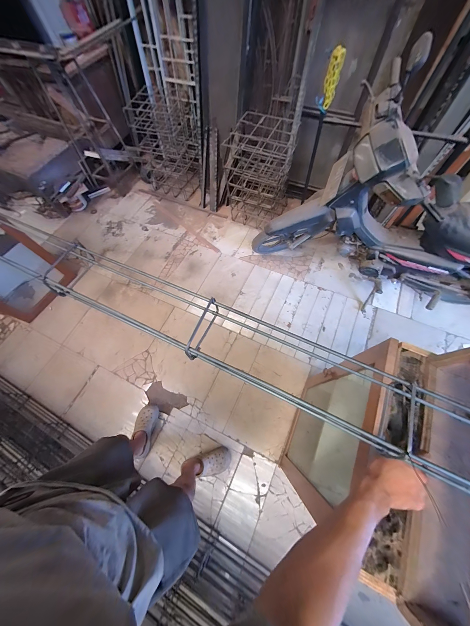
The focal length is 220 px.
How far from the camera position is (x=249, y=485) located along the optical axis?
1.211 m

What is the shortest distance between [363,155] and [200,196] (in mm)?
1677

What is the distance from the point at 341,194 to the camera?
109.9 cm

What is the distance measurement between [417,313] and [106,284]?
96.19 inches

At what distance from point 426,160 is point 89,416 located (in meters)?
2.853

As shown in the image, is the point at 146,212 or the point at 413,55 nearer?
the point at 413,55

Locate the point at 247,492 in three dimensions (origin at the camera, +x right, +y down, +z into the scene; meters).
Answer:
(0.067, 0.982, 1.198)

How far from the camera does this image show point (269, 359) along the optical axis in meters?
1.473

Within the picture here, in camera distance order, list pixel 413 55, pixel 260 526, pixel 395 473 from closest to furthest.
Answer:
1. pixel 395 473
2. pixel 413 55
3. pixel 260 526

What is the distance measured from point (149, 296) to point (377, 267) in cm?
166.2

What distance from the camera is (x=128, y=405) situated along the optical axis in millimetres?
1411

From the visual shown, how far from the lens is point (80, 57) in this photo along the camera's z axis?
1674 millimetres

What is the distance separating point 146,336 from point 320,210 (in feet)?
4.607

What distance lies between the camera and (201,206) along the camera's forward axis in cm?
220.2

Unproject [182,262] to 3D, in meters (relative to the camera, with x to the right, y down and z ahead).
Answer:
(-0.457, -0.435, 1.899)

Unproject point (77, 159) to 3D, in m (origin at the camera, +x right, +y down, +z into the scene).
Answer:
(-1.499, -1.458, 2.083)

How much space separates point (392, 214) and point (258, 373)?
5.619ft

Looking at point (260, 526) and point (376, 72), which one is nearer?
point (260, 526)

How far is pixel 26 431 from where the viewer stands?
1329mm

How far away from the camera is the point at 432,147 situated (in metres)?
1.465

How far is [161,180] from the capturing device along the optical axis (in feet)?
7.412

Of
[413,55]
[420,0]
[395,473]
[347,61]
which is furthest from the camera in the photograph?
[347,61]
